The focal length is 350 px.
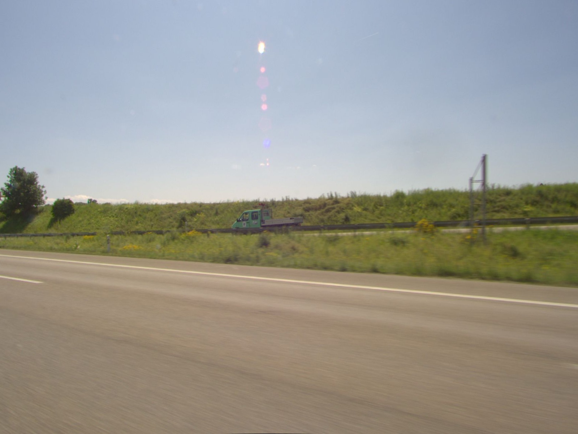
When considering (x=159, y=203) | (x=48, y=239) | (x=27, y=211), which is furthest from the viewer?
(x=27, y=211)

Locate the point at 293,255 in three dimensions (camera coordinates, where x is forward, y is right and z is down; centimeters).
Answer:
(1745, 22, 181)

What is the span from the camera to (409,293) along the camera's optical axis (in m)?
8.30

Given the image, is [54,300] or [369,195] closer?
[54,300]

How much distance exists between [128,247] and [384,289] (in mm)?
15205

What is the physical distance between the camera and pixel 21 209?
6079 centimetres

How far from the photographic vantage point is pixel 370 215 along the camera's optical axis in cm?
3334

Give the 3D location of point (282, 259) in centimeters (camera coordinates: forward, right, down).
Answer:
(1430, -27, 164)

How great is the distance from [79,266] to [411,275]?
12.1 meters

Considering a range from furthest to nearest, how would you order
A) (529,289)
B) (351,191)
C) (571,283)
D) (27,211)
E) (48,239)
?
(27,211)
(351,191)
(48,239)
(571,283)
(529,289)

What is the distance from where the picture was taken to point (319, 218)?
3453 centimetres

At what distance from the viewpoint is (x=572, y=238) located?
51.1 ft

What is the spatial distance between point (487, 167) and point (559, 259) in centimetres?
445

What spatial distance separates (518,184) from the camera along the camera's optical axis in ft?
102

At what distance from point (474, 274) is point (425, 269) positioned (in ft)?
4.56

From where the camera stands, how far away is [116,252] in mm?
18879

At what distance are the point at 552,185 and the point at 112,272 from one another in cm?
3262

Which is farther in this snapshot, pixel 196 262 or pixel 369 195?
pixel 369 195

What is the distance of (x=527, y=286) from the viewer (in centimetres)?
972

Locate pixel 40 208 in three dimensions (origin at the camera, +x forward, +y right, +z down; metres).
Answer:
(59.23, -43.27, -1.44)

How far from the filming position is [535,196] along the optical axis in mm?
28824

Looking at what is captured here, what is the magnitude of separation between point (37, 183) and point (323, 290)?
2608 inches

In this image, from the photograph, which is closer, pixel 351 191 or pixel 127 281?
pixel 127 281
